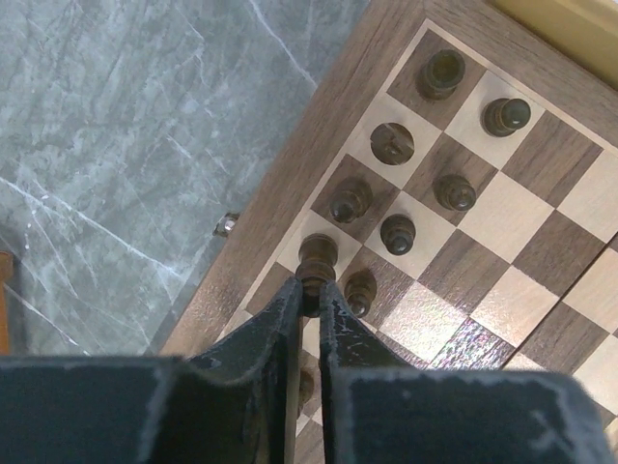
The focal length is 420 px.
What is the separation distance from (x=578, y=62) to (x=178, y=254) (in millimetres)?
215

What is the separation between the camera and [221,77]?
8.43 inches

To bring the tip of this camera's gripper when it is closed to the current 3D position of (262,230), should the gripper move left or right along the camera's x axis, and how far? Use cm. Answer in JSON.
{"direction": "left", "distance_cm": 2.4}

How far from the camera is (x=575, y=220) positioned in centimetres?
17.5

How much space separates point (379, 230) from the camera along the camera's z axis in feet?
0.63

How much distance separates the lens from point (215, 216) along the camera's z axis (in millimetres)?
230

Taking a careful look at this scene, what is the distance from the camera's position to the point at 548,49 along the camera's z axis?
0.16m

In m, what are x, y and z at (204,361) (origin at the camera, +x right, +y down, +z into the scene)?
(-0.019, 0.024, 0.077)

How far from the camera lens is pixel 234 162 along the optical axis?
22.2cm

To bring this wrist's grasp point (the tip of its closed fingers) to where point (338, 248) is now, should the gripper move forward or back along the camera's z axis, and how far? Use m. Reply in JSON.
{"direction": "forward", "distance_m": 0.047}

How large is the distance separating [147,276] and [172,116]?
9.1cm

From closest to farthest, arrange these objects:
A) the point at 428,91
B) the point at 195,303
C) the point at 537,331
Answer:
the point at 428,91 < the point at 537,331 < the point at 195,303

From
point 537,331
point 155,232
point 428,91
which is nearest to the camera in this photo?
point 428,91

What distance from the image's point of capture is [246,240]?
0.20 metres

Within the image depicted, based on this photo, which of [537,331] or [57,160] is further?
[57,160]

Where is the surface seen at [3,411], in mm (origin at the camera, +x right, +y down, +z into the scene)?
(-23, 14, 33)

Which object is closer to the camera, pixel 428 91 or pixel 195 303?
pixel 428 91

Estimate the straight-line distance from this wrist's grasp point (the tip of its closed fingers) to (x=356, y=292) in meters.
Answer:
0.05

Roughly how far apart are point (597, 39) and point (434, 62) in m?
0.06

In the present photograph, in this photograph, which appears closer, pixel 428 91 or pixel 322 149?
pixel 428 91

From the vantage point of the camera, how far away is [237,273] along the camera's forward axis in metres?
0.21

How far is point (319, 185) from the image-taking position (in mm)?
191

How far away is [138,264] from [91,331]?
0.182 feet

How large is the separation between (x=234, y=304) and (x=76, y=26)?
0.542 ft

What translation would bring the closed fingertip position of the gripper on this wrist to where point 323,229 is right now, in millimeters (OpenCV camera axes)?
(5, -19, 46)

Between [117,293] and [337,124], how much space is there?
0.16 metres

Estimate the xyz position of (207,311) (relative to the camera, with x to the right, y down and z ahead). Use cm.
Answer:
(-5.1, 4.0, 21.4)
